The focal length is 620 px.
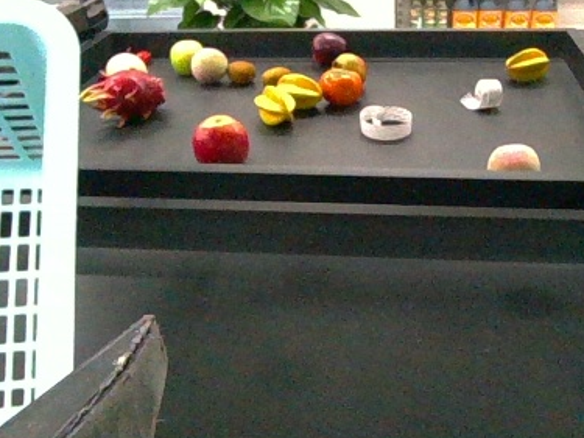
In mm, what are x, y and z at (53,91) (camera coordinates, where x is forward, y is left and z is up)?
(311, 115, 62)

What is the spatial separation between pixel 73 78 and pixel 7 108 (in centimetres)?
13.4

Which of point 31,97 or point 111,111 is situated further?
point 111,111

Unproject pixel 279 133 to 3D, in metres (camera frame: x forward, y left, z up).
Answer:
(1.232, 0.023, 0.170)

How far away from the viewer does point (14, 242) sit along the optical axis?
0.485 m

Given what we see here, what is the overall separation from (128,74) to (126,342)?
134.7 cm

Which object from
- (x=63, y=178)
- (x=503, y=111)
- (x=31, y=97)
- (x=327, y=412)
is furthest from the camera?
(x=503, y=111)

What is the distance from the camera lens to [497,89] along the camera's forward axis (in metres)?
1.235

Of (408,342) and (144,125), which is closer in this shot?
(408,342)

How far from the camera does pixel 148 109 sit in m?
1.336

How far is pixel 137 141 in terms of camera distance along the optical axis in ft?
4.088

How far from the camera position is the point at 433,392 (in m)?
0.653

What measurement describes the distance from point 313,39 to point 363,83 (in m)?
0.289

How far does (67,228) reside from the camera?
29.5cm

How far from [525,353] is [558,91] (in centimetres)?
82.1

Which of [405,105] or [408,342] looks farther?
[405,105]

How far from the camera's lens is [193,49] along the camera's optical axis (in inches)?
60.66

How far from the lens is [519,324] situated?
71.4 centimetres

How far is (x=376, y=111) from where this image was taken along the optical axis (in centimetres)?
120.9

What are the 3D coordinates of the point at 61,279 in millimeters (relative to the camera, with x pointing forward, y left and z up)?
(288, 102, -27)

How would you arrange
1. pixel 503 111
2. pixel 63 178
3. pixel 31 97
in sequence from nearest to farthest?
pixel 63 178 → pixel 31 97 → pixel 503 111

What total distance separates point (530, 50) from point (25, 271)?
4.055 feet

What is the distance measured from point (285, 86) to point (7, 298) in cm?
90.5
